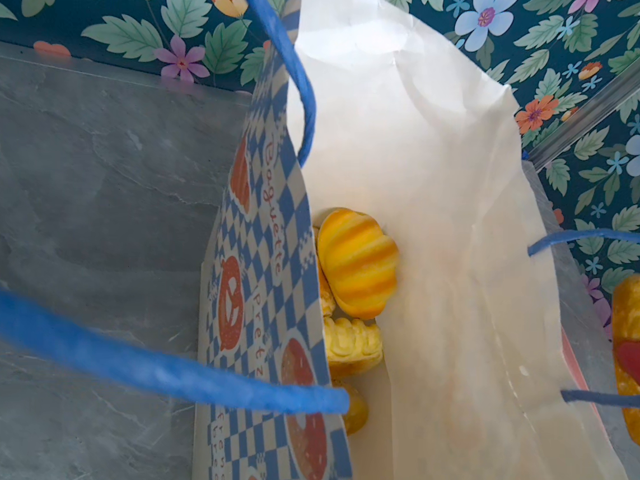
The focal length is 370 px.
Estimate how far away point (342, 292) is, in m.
0.304
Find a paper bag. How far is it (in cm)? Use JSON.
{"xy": [428, 126], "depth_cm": 25.8}
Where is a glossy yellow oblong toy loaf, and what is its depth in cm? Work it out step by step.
Pixel: (356, 250)
Opposite edges: (339, 209), (381, 311)
Span in pixels = √((381 − 339)² + (311 − 209)²) = 110 px
Actual span ≈ 8.8 cm
Distance = focal length × actual span ÷ span in pixels = 370 × 8.8 ÷ 110 = 29.6 cm
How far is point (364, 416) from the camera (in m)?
0.337
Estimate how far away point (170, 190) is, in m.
0.404
